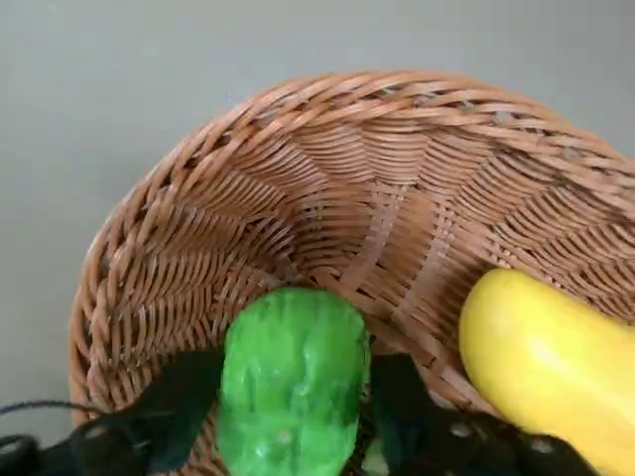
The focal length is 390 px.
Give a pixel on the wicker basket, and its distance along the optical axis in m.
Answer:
(387,84), 0.126 m

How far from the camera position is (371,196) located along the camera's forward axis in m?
0.189

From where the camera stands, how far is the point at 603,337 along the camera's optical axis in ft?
0.494

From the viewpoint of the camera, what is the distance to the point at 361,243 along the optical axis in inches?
7.68

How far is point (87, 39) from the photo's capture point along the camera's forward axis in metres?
0.190

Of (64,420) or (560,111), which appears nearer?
(560,111)

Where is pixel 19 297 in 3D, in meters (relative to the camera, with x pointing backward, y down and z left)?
(-0.211, 0.031, 0.167)

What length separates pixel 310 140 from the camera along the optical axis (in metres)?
0.145

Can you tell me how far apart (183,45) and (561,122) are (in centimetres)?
17.2

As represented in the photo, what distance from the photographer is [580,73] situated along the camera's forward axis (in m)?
0.190

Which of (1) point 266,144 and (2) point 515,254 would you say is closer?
(1) point 266,144

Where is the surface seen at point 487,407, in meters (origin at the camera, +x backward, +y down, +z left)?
(-0.199, 0.086, -0.087)

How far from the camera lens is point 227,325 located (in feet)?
0.673

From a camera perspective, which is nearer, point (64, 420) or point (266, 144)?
point (266, 144)

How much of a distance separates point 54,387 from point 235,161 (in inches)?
7.28

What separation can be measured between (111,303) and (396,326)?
0.133m

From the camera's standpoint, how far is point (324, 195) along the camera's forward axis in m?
0.186

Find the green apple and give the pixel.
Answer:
[293,383]

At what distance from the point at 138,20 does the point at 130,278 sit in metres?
0.131
